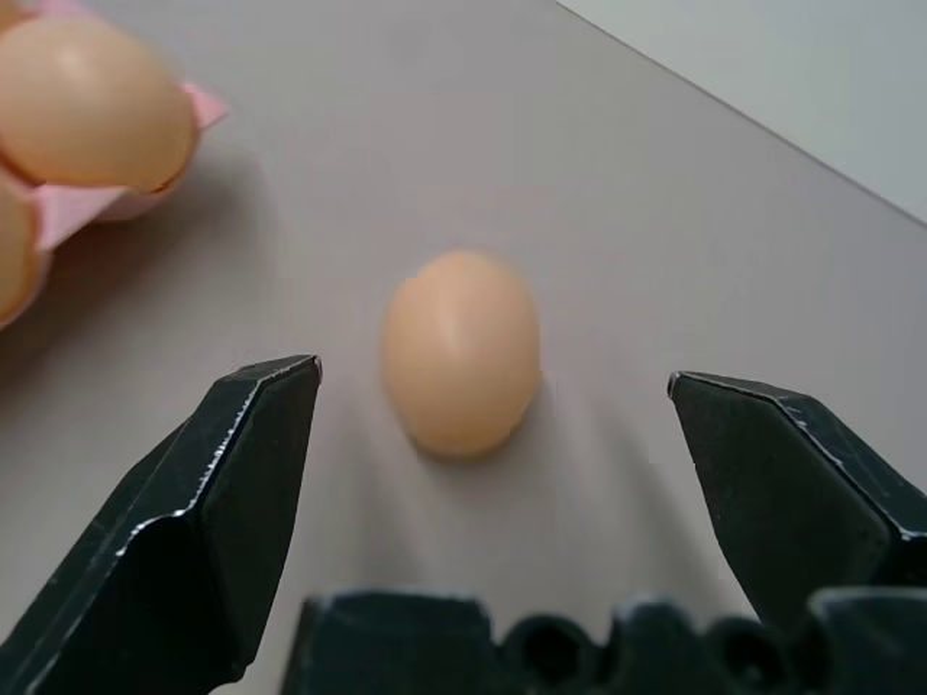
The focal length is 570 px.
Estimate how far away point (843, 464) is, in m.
0.063
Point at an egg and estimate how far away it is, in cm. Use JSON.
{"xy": [464, 354], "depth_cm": 12.6}
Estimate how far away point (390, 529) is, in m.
0.133
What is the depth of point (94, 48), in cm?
13.5
